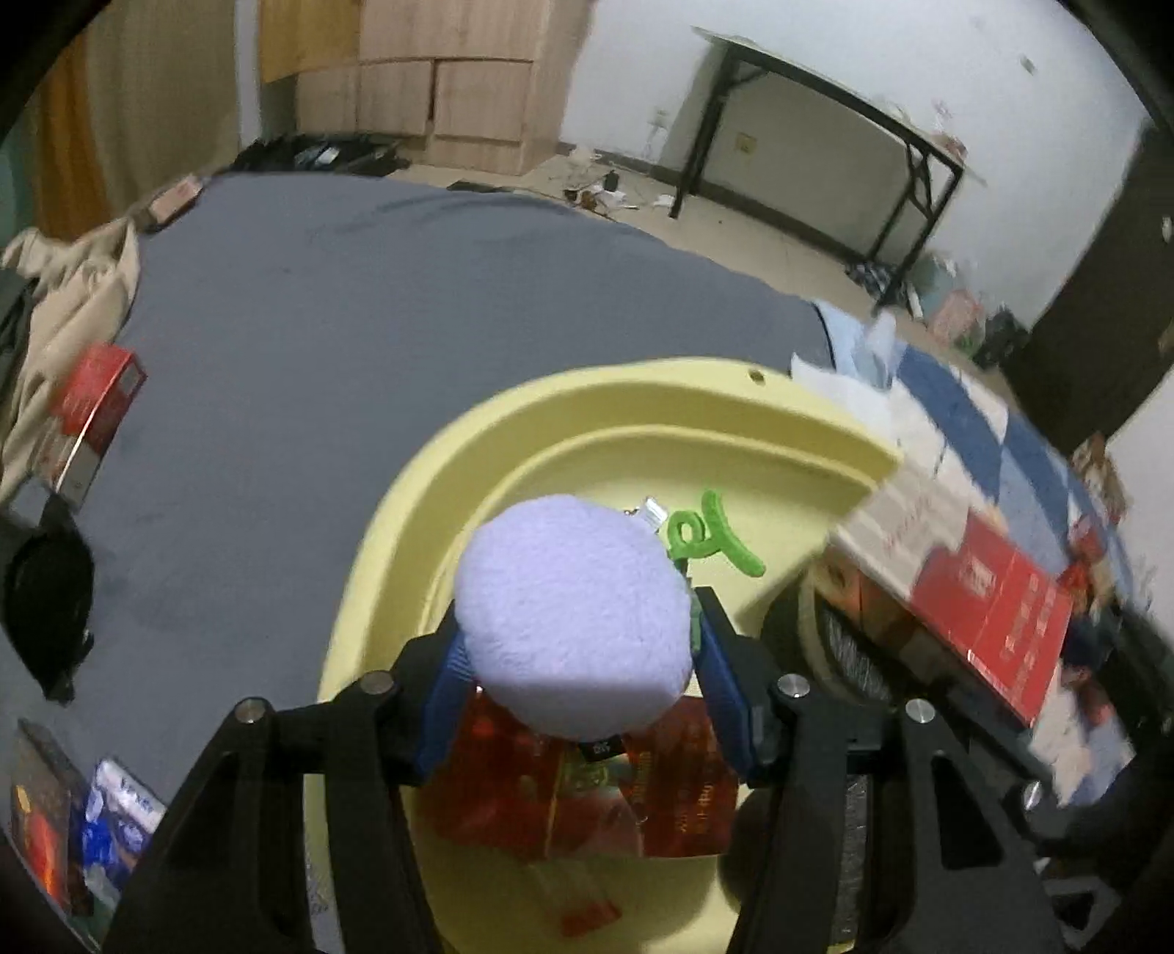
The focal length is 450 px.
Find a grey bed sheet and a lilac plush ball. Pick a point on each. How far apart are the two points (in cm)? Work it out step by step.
Grey bed sheet: at (312, 326), depth ≈ 18.1 cm
Lilac plush ball: at (572, 601), depth ≈ 9.4 cm
Gap in the image plane ≈ 16.5 cm
Depth gap = 18.1 - 9.4 = 8.7 cm
Straight-line distance = √(gap in the image plane² + depth gap²) = √(16.5² + 8.7²) = 18.7 cm
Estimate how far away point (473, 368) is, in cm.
18.8
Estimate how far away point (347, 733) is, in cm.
6.1
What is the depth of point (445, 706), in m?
0.08
